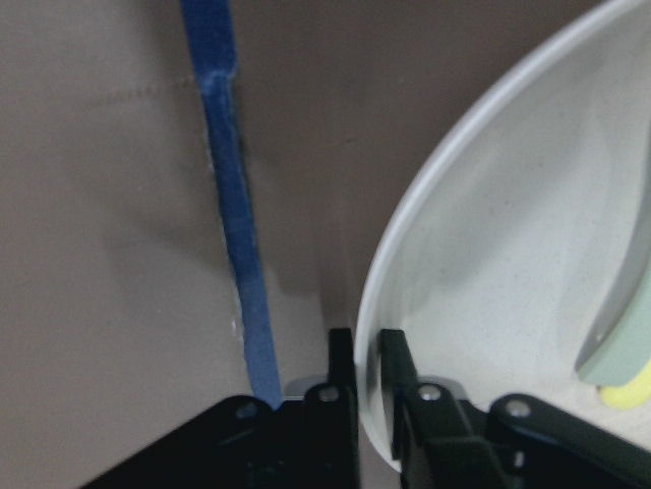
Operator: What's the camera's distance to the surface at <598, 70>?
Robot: 13 centimeters
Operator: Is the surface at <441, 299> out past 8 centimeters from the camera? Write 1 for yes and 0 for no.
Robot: 1
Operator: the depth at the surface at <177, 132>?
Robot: 11 centimeters
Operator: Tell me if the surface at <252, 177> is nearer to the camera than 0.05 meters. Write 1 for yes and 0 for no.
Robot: 0
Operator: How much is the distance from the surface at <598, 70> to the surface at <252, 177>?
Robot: 10 centimeters
